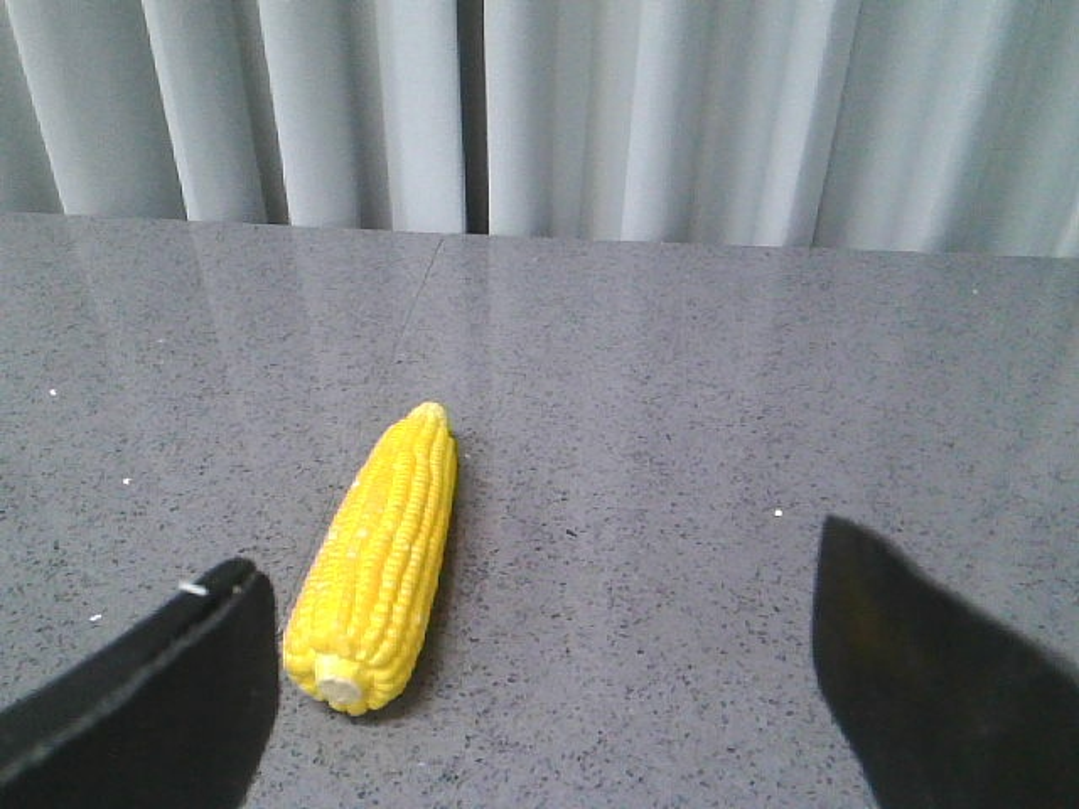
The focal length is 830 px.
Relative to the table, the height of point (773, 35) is sixteen centimetres.
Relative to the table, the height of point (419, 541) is four centimetres.
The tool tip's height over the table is nineteen centimetres.
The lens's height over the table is twenty-eight centimetres.
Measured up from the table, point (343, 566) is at five centimetres.
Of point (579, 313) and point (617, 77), point (617, 77) is higher.
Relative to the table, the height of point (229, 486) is zero centimetres.
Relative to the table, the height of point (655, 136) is nine centimetres.
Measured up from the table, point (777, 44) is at sixteen centimetres.
